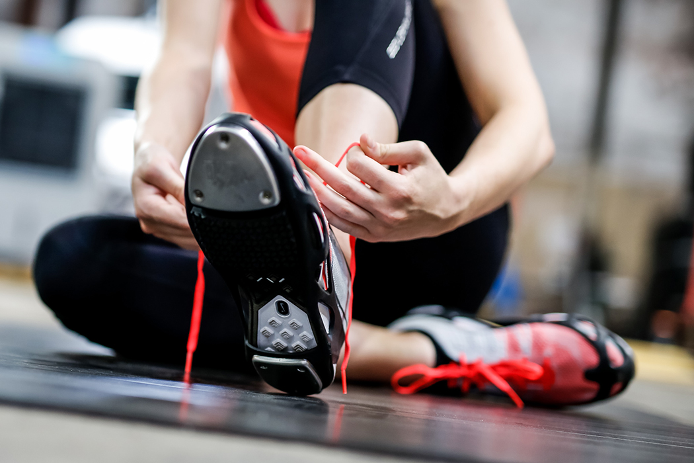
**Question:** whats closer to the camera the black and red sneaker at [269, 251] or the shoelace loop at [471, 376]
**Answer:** The black and red sneaker.

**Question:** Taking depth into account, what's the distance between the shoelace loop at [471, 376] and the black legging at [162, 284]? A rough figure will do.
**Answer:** 37 centimeters.

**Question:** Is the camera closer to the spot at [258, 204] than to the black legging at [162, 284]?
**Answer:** Yes.

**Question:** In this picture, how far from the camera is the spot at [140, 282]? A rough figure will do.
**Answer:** 101 centimeters.

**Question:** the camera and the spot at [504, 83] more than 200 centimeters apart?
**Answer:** No.

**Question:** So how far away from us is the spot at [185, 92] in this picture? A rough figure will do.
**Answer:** 108 centimeters.

